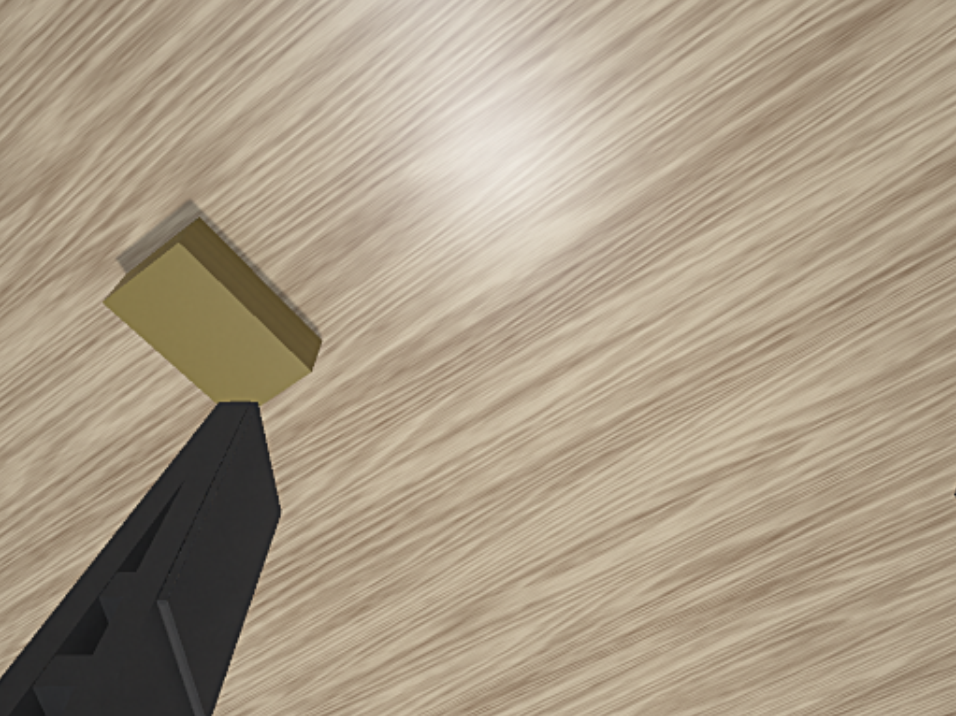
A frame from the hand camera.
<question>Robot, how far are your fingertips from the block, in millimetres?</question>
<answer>172mm in a straight line.</answer>
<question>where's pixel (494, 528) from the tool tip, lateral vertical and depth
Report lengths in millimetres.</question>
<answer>19mm left, 153mm down and 153mm forward, relative to the hand.</answer>
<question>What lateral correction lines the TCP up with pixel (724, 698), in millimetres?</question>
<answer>From here, 82mm right.</answer>
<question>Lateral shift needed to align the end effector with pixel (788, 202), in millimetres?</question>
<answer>From here, 70mm right.</answer>
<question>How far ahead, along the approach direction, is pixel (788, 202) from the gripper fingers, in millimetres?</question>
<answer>150mm in the pointing direction.</answer>
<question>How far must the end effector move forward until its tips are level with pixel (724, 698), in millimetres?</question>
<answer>Something like 156mm.</answer>
